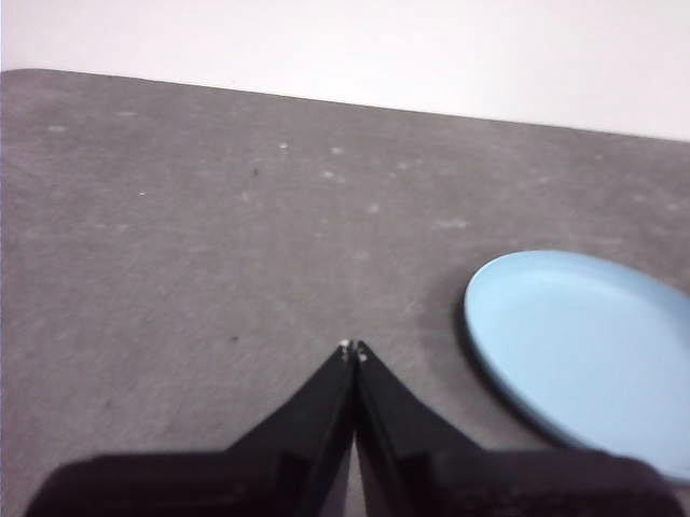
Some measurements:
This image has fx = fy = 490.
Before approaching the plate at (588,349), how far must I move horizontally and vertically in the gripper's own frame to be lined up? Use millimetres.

The gripper should go 166mm right and 110mm down.

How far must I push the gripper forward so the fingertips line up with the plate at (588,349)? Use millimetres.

Approx. 188mm.

